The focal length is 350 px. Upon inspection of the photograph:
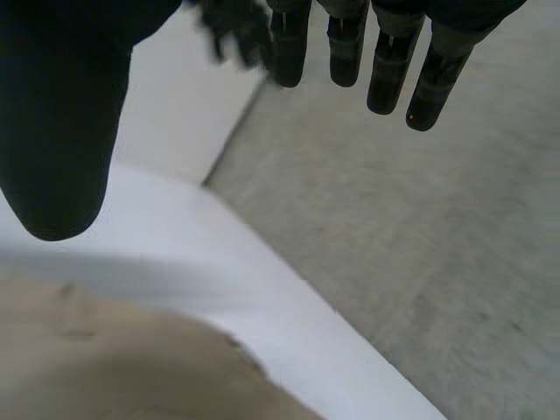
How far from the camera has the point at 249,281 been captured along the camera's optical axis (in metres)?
0.561

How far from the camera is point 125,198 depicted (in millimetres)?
586

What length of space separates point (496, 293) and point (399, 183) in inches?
8.86

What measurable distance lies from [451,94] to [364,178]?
0.661 ft

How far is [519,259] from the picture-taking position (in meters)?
0.482

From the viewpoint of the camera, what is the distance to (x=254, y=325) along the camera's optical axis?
46.5 cm

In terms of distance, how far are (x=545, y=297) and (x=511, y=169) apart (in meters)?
0.184

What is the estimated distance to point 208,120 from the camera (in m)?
0.815

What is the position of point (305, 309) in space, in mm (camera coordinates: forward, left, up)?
(573, -48, -170)

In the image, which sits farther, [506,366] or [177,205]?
[177,205]

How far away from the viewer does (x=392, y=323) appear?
568 millimetres

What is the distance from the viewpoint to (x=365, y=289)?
606 mm

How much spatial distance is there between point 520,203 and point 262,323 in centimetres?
40.8

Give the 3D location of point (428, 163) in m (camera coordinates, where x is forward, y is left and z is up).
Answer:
(0.582, -0.257, 0.075)

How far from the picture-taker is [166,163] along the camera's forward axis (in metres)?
0.795

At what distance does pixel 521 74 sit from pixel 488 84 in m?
0.044

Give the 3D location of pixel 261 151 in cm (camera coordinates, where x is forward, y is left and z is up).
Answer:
(81.8, 3.7, 13.1)

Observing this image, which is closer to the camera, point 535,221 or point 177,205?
point 535,221

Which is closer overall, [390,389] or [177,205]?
[390,389]

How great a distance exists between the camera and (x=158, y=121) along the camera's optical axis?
29.05 inches

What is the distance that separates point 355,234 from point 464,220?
18.1 cm
